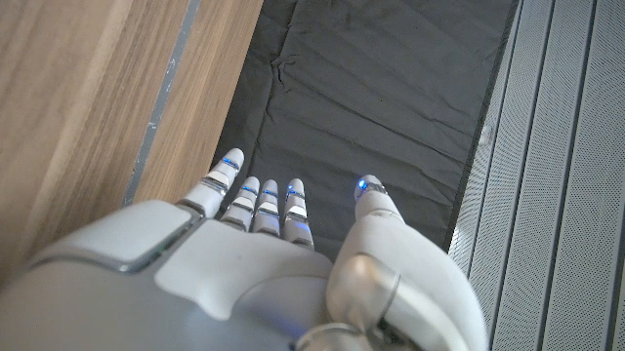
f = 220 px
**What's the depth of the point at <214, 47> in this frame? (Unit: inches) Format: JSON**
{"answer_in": 12.0}

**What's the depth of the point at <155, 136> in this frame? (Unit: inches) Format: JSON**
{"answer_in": 8.9}

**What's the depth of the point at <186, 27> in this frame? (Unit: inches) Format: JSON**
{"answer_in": 8.7}

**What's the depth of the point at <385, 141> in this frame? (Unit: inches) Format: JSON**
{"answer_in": 28.2}

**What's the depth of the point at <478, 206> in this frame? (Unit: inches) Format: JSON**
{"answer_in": 55.9}

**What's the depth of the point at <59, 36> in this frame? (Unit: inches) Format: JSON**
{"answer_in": 4.4}

